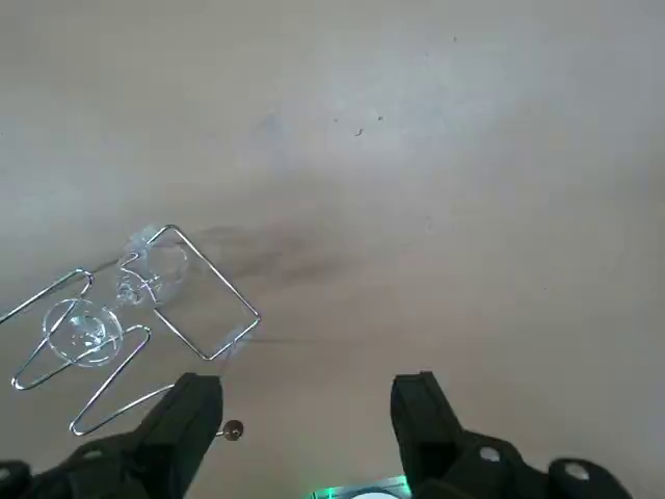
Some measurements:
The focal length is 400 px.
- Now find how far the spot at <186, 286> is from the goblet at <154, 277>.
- 0.05 metres
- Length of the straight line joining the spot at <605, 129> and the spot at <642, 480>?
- 0.64 metres
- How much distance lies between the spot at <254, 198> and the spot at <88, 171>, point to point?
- 0.23 metres
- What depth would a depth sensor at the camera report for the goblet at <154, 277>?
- 0.61 metres
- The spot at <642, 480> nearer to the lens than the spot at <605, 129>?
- No
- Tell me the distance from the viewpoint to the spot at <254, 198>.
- 0.58 metres
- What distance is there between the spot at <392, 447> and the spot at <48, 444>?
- 0.58 metres
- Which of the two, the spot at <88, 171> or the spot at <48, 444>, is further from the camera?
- The spot at <48, 444>
